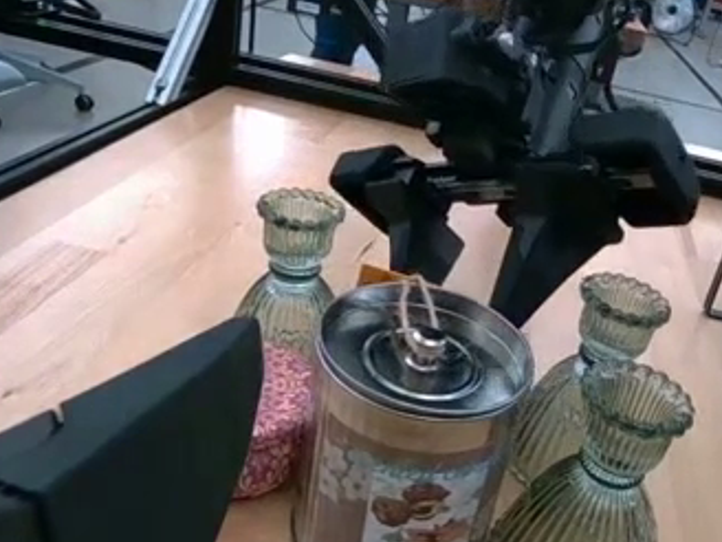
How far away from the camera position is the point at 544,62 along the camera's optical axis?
0.332 m

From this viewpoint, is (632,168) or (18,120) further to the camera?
(18,120)

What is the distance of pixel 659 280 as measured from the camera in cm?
51.1

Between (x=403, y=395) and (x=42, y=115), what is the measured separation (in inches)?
102.61

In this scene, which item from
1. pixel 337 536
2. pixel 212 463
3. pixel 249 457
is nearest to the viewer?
pixel 212 463

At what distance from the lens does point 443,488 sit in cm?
22.9

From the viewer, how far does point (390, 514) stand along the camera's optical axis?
23.4 centimetres

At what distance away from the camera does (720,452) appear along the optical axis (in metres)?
0.351

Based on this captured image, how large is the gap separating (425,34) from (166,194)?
274mm

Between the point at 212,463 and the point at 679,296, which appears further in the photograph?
the point at 679,296

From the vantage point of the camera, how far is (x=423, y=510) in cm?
23.3

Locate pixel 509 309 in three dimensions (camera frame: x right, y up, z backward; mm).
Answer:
(64, -16, -302)

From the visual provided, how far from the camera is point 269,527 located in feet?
0.928

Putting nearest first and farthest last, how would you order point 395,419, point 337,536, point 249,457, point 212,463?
1. point 212,463
2. point 395,419
3. point 337,536
4. point 249,457

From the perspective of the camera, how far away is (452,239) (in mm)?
373

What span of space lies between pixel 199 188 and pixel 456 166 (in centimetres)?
24.9

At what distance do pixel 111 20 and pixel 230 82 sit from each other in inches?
5.71

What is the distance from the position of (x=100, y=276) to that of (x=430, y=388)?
0.263 m

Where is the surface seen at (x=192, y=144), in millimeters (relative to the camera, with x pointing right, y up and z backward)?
(-138, 107, -616)

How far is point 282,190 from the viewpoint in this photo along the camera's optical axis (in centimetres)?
33.2

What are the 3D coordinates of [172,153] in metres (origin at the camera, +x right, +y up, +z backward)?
(-0.148, 0.095, -0.592)

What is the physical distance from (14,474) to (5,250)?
0.407 metres

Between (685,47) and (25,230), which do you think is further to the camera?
(685,47)
